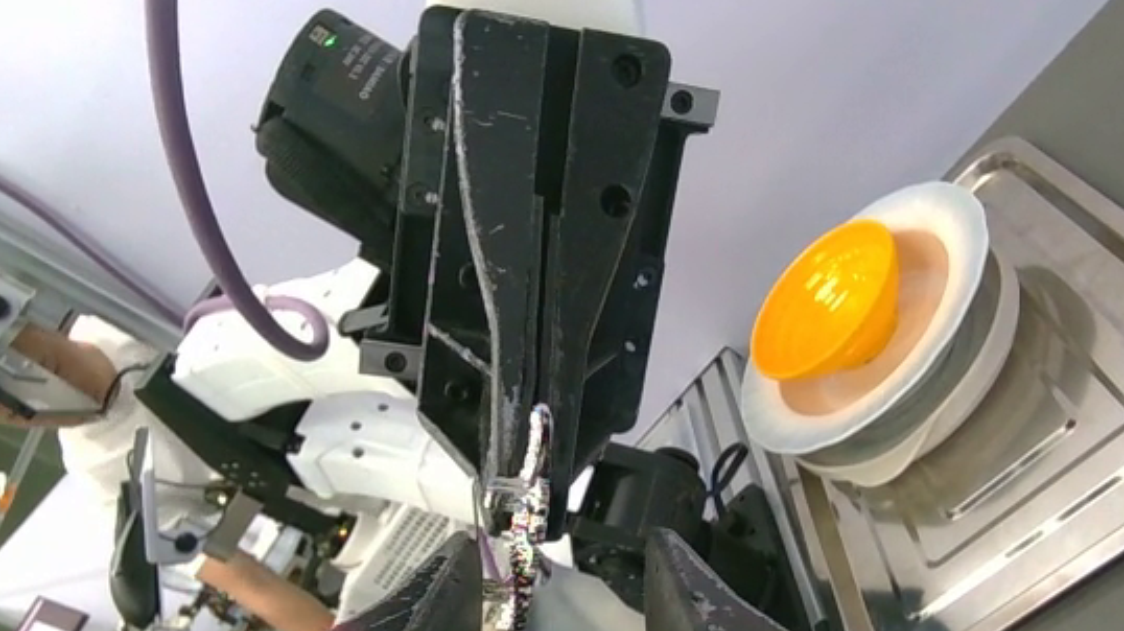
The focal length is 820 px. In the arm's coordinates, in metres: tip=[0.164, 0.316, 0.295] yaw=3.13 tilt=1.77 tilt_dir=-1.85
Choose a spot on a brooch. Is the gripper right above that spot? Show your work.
Brooch: at (519, 498)
Spot straight below the gripper: (564, 542)
Offset right in the image ≈ 0.001 m
Offset up in the image ≈ 0.004 m
Image right, in the arm's axes = (cos(yaw), sin(yaw)) = (cos(3.13), sin(3.13)) = (-1.000, 0.012)
Image up, in the arm's axes = (-sin(yaw), cos(yaw)) = (-0.012, -1.000)
Move = offset right × image right + offset up × image up = 0.001 × (-1.000, 0.012) + 0.004 × (-0.012, -1.000) = (-0.001, -0.004) m
New position = tip + move = (0.164, 0.316) + (-0.001, -0.004) = (0.163, 0.312) m
Distance to move = √((-0.001)² + (-0.004)²) = 0.004 m
Lined up (within 0.02 m)? 0.004 < 0.02, so yes
